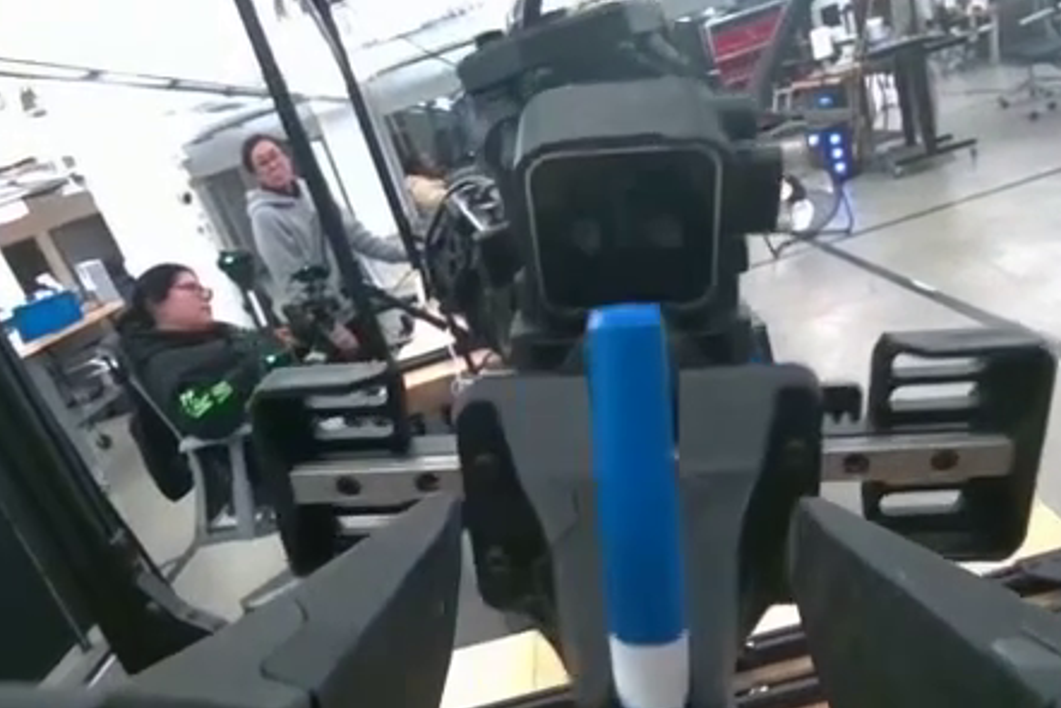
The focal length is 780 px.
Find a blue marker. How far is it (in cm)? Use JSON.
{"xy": [632, 440], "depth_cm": 10.6}
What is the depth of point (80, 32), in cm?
404.0
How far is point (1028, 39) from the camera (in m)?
5.09
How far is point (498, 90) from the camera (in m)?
0.25
